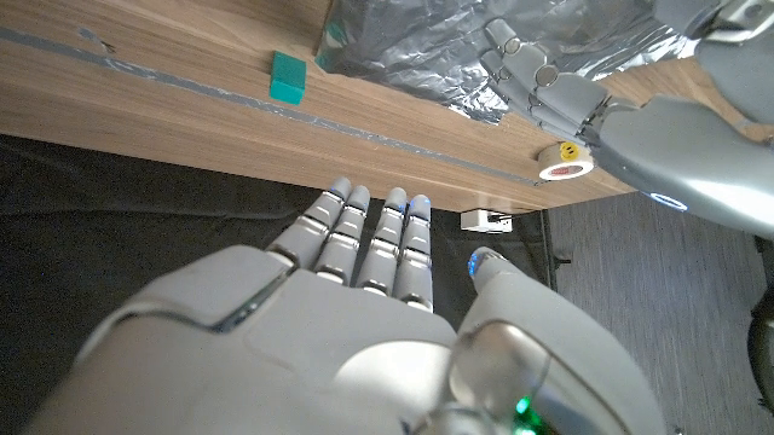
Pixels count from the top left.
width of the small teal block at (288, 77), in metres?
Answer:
0.026 m
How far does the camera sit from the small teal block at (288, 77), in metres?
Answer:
0.224 m
